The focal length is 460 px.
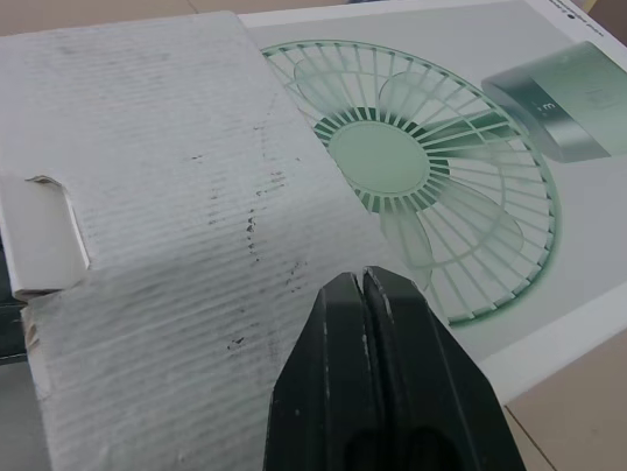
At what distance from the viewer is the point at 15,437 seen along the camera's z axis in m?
0.146

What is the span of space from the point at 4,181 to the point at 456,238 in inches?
4.43

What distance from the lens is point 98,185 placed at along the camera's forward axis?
0.111 metres

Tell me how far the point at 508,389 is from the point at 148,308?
80 mm

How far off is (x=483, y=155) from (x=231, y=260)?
0.289ft

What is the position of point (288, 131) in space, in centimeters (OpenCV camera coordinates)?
(-0.7, -3.0, 13.5)

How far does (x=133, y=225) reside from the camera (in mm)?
107

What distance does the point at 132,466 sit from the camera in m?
0.079

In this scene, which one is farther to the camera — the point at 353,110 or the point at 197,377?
the point at 353,110

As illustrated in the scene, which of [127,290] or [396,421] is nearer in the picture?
[396,421]

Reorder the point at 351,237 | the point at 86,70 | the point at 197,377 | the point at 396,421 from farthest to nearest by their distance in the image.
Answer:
the point at 86,70
the point at 351,237
the point at 197,377
the point at 396,421

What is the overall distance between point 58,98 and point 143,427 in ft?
0.306

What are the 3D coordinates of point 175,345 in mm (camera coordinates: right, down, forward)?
(-28, 22, 92)

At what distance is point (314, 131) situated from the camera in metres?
0.137

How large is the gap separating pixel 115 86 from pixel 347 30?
3.51 inches

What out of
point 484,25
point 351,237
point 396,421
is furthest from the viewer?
point 484,25

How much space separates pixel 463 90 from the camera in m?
0.165

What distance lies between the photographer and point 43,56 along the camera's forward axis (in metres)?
0.135

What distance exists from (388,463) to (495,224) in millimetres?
84

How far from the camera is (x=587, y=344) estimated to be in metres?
0.107

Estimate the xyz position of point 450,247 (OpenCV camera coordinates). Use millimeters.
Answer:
(36, 3, 119)

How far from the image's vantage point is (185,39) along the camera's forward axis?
152mm

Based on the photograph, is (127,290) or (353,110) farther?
(353,110)
